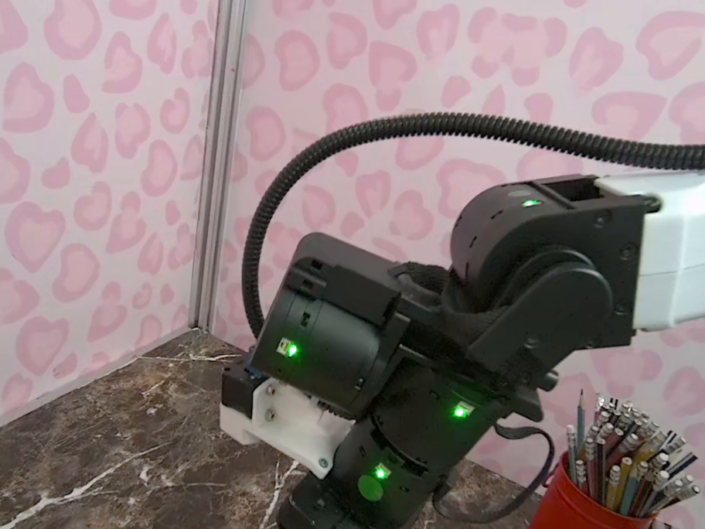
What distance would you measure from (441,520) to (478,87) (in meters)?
0.486

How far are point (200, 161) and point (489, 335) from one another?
677mm

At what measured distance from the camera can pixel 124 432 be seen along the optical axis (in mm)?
577

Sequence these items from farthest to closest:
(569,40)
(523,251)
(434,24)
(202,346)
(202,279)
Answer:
(202,279)
(202,346)
(434,24)
(569,40)
(523,251)

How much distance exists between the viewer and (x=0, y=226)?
52.7 centimetres

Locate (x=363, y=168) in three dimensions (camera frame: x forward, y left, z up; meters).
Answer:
(0.751, -0.011, 0.121)

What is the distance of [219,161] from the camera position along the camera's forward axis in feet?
2.645

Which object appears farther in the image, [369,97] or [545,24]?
[369,97]

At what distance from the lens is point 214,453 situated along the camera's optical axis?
58.3 cm

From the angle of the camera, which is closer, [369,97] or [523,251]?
[523,251]

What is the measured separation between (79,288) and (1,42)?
271 millimetres

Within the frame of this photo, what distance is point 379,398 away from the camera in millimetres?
264

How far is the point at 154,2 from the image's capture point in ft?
2.123

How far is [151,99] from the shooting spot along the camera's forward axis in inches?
26.77

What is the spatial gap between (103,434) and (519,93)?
2.026 ft

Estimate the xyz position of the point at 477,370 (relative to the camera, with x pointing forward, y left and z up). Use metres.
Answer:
(0.240, -0.056, -0.047)

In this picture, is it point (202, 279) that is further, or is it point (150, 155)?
point (202, 279)

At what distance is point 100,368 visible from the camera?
2.252 feet

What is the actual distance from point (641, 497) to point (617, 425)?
0.061 meters

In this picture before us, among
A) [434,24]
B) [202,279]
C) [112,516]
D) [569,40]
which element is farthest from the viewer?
[202,279]

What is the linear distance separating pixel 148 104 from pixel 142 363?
0.326 m

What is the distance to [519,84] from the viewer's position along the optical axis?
0.661m

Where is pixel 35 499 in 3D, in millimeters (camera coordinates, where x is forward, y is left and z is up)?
(461, 309, -214)
